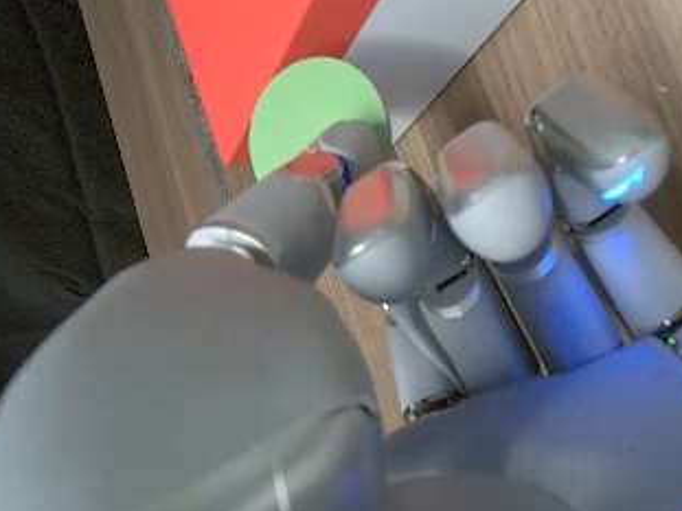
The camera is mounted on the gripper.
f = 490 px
Q: Which one is less deep in the scene, pixel [457, 286] or the coin at pixel [308, 106]?
A: Pixel [457, 286] sits closer.
Q: How long would a straight line from pixel [211, 33] to pixel [457, 286] be? A rough figure will do.
A: Just about 6 inches.
Q: What's the distance to pixel [33, 14] from the camera position? A rough figure will do.
A: 28 inches from the camera.
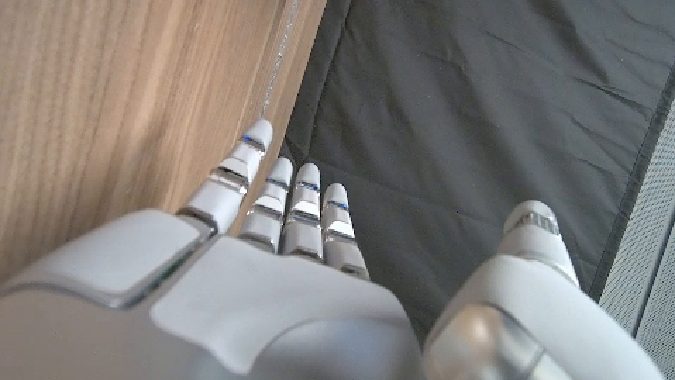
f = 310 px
Q: How long would a straight line from pixel [646, 61] to pixel [578, 31] be? A rough figure will do.
A: Just about 7 inches.
Q: What's the distance to pixel [481, 117] from the camera position? A rough figure will do.
A: 28 inches from the camera.
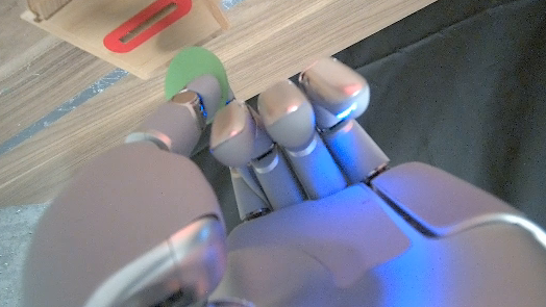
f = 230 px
Q: How long would a straight line from the green coin at pixel [195, 66] to pixel [339, 139] be? A rough figure will do.
A: Just about 3 inches.
Q: What's the distance to the green coin at pixel [195, 66] from the camera position? A rough figure will do.
A: 5 inches from the camera.
